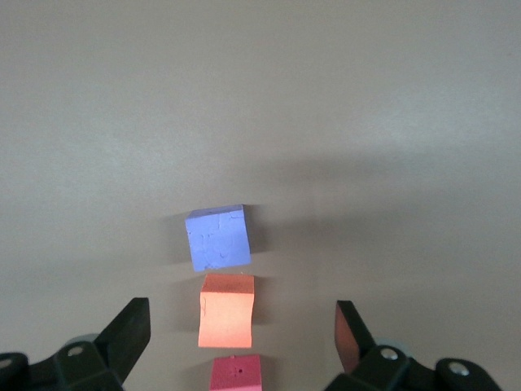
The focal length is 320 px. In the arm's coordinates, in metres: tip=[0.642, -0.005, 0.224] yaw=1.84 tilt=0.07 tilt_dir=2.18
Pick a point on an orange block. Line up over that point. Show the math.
Orange block: at (217, 307)
Where the gripper would land: (243, 247)
Gap right in the picture ≈ -0.012 m
Gap up in the picture ≈ 0.008 m (measured in the arm's xy plane; from this camera angle, the point appears below the landing spot)
Picture right, in the arm's axes = (cos(yaw), sin(yaw)) = (cos(1.84), sin(1.84)) = (-0.266, 0.964)
Picture up, in the arm's axes = (-sin(yaw), cos(yaw)) = (-0.964, -0.266)
Move = gap right × picture right + gap up × picture up = -0.012 × (-0.266, 0.964) + 0.008 × (-0.964, -0.266) = (-0.005, -0.014) m
Target = tip + move = (0.642, -0.005) + (-0.005, -0.014) = (0.637, -0.019) m
Length of the move = √((-0.005)² + (-0.014)²) = 0.015 m
Lined up already (within 0.02 m)? 0.015 < 0.02, so yes
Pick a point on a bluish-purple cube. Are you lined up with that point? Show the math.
Bluish-purple cube: at (217, 235)
Where the gripper would land: (243, 247)
Gap right in the picture ≈ -0.026 m
Gap up in the picture ≈ 0.013 m
Picture right, in the arm's axes = (cos(yaw), sin(yaw)) = (cos(1.84), sin(1.84)) = (-0.266, 0.964)
Picture up, in the arm's axes = (-sin(yaw), cos(yaw)) = (-0.964, -0.266)
Move = gap right × picture right + gap up × picture up = -0.026 × (-0.266, 0.964) + 0.013 × (-0.964, -0.266) = (-0.006, -0.029) m
Target = tip + move = (0.642, -0.005) + (-0.006, -0.029) = (0.636, -0.034) m
Length of the move = √((-0.006)² + (-0.029)²) = 0.030 m
Lined up (within 0.02 m)? 0.030 ≥ 0.02, so no
